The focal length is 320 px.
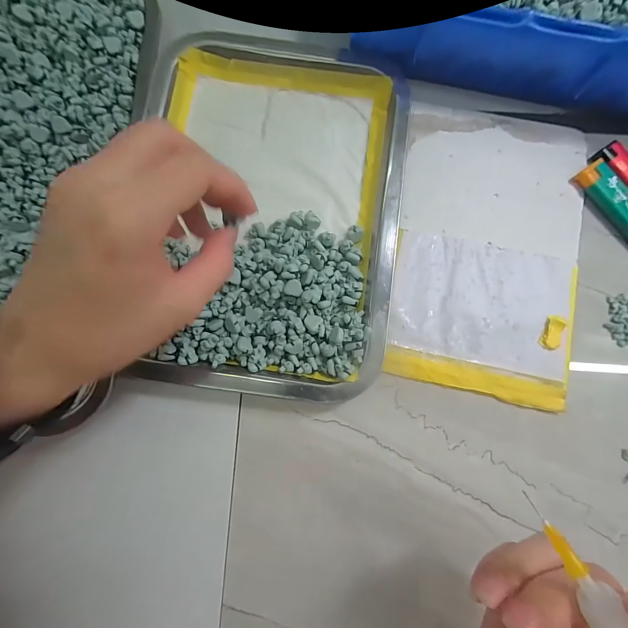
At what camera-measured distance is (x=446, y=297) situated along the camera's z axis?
237mm

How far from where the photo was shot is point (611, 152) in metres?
0.247

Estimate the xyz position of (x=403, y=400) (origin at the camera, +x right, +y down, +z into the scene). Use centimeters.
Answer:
(6.4, 6.1, 23.1)

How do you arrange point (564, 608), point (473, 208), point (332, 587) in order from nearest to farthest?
point (564, 608) < point (332, 587) < point (473, 208)

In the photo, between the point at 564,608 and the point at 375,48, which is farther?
the point at 375,48

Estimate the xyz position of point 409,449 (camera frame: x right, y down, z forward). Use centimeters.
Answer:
(6.6, 9.5, 22.7)

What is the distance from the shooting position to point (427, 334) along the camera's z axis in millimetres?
235

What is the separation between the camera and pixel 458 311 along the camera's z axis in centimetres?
23.5

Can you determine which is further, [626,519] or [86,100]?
[86,100]

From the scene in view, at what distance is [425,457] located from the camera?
22.5 cm

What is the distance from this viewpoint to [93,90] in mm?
253

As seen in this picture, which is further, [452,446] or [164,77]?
[164,77]

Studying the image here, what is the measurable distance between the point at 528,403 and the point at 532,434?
0.022 meters

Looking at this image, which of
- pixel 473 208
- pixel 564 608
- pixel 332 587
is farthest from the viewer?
pixel 473 208

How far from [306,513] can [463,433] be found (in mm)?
123

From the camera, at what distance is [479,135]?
0.259m

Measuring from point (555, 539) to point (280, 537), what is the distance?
6.63 inches

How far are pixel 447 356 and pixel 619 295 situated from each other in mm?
136

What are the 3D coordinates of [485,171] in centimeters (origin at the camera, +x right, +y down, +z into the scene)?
(13.4, -11.2, 25.4)

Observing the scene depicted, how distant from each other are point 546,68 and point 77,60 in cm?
35.6

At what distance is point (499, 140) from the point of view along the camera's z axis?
0.848 ft

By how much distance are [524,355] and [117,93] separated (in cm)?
36.6

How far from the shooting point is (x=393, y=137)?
24.3cm
